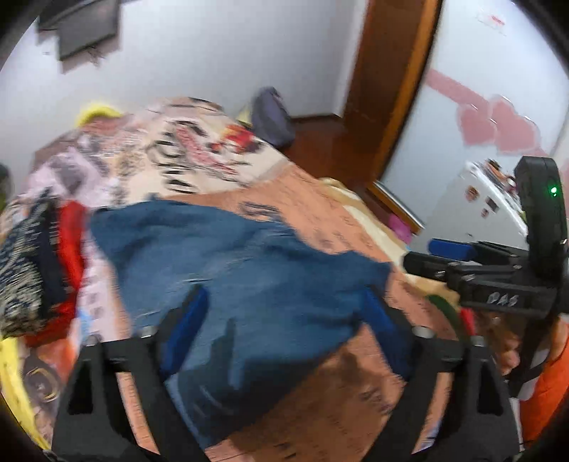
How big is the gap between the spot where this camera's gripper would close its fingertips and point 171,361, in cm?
8.2

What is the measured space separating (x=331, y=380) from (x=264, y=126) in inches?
59.30

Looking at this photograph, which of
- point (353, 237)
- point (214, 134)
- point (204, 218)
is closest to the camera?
point (204, 218)

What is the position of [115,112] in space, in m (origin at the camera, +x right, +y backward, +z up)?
(-1.070, -0.909, 0.733)

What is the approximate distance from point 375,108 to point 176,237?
1.990 metres

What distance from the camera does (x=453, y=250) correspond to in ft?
0.603

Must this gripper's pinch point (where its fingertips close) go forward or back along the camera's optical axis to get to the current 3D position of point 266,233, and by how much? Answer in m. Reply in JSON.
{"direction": "forward", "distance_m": 0.108}

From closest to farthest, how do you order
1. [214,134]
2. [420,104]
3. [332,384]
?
[332,384] → [214,134] → [420,104]

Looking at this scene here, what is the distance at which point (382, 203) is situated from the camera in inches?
49.27

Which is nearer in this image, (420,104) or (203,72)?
(420,104)

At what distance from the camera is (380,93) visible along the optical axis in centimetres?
149.2

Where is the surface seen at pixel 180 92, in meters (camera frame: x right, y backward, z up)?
(-0.697, -1.122, 0.903)

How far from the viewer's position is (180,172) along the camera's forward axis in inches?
15.74

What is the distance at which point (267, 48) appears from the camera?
3.881ft

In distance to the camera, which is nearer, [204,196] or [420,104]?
[204,196]

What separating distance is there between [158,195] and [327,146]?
61.71 inches

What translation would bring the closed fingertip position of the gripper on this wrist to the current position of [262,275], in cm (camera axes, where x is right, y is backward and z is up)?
(-2.1, -7.2, -1.0)

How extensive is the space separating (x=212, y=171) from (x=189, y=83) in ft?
3.832

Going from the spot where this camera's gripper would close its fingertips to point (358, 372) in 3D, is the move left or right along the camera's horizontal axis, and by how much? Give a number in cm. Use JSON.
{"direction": "right", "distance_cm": 7.8}

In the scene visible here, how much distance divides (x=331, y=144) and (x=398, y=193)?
0.797m

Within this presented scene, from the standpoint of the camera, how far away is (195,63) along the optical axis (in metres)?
1.016

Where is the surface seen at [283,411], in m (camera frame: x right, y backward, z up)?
(-0.002, -0.141, -0.160)

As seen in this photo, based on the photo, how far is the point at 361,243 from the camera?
0.348 meters

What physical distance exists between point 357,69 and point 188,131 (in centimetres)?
184.2

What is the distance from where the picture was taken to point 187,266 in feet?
0.699

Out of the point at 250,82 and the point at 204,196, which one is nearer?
the point at 204,196

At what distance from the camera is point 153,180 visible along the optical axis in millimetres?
363
